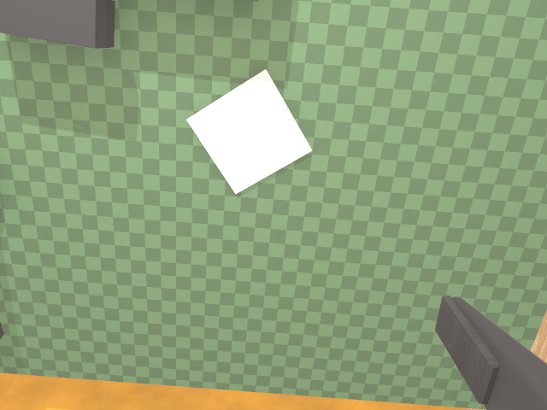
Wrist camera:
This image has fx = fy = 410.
(1) is the tile at (249, 132) further away than 680 mm from cam
Return a boolean.
Solution: false
(2) distance from camera to the block at (49, 20)? A rough figure will do. Tell me briefly.
Solution: Seen from the camera, the block at (49, 20) lies at a depth of 313 mm.
(3) How far off is point (162, 85) from whoever took this picture? A rough figure will do. Tell me briefly.
Solution: The camera sees point (162, 85) at a depth of 376 mm.
(4) Give me the depth of point (226, 178). A rough figure will do. Tell me briefly.
Solution: The range from the camera to point (226, 178) is 408 mm.
(5) For point (301, 107) and point (226, 354), which is farther from the camera? Tell me briefly.
Solution: Checking point (301, 107) against point (226, 354), the farther from the camera turns out to be point (226, 354).
